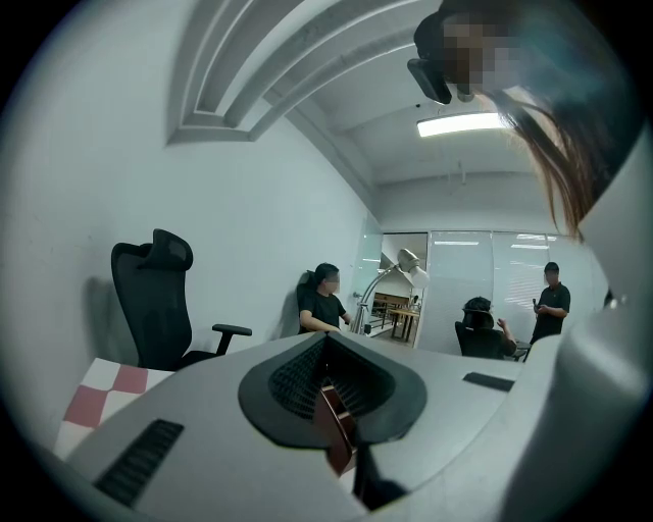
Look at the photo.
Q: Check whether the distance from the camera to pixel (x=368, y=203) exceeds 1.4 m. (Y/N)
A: Y.
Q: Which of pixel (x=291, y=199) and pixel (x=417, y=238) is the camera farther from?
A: pixel (x=417, y=238)
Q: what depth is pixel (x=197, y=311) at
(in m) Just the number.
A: 0.80
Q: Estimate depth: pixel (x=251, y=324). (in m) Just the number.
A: 1.10
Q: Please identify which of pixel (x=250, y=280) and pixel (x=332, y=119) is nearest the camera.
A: pixel (x=250, y=280)
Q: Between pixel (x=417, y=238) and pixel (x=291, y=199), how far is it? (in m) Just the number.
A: 2.59
